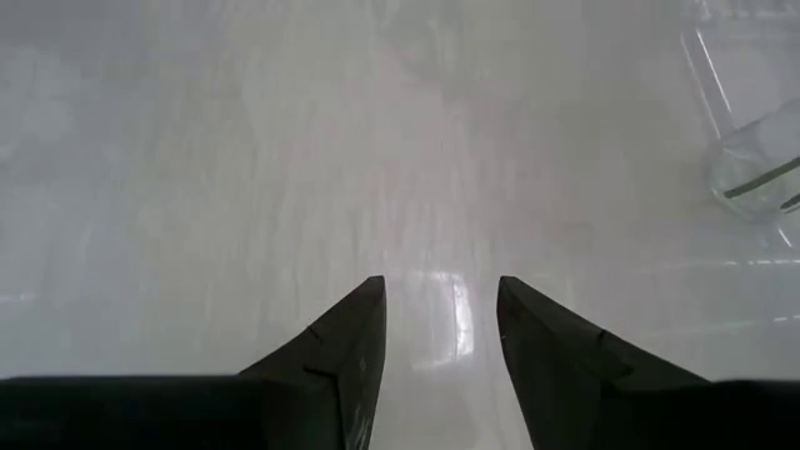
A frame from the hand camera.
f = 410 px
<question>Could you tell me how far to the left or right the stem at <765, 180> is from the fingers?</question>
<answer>right by 22.5cm</answer>
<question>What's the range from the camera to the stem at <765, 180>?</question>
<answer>26.2cm</answer>
